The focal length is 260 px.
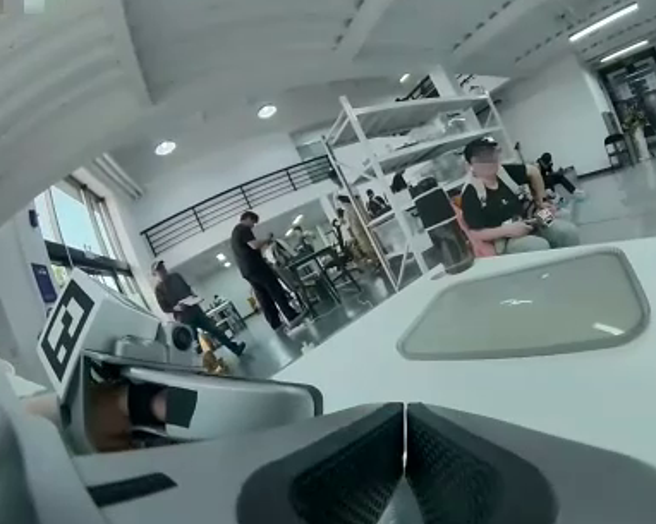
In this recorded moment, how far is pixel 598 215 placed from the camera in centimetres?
190.1

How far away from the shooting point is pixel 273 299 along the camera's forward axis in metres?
3.847

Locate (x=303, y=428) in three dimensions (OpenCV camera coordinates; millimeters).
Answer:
(-11, 56, 82)

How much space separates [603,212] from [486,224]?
87.40 inches

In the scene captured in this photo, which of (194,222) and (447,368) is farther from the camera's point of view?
(194,222)

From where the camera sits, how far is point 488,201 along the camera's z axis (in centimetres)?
140.6

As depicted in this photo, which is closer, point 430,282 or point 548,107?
point 430,282

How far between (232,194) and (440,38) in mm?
6482

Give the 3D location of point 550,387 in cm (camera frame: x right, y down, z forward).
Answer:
(19.9, 11.9, 16.5)

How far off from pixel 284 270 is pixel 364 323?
9.128 ft

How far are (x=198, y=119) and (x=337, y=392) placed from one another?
317.75 inches

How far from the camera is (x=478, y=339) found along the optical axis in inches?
11.80

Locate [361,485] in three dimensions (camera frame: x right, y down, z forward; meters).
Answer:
(0.007, 0.082, 0.077)

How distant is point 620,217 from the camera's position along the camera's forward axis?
5.124 ft

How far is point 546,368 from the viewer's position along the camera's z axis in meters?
0.187

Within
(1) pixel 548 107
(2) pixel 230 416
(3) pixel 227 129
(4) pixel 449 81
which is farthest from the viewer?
(3) pixel 227 129

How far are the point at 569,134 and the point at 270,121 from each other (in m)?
7.935

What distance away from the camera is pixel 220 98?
7.526ft

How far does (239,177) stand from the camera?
24.886ft

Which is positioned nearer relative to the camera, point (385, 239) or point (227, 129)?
point (385, 239)

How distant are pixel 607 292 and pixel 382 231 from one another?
2.301 metres

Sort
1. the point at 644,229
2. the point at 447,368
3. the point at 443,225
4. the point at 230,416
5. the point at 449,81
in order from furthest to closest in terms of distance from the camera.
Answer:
the point at 449,81 > the point at 644,229 > the point at 443,225 > the point at 447,368 > the point at 230,416

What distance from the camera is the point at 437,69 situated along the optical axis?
2.960m
